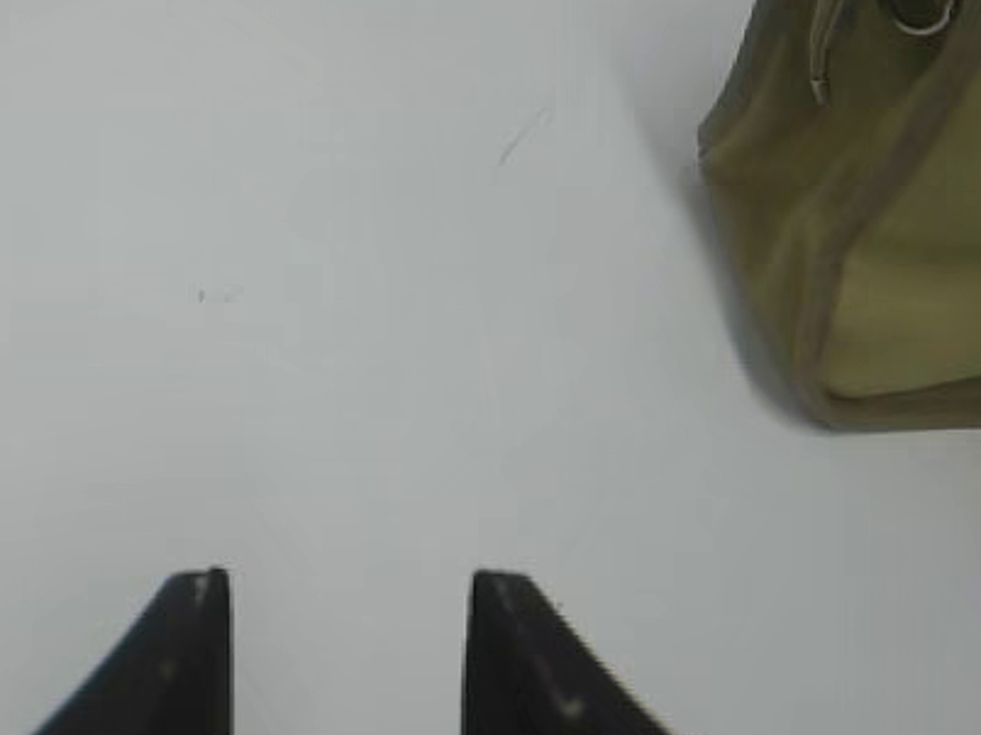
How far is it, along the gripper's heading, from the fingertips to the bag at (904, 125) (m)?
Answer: 0.248
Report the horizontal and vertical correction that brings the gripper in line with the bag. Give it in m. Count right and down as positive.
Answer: (0.164, -0.005)
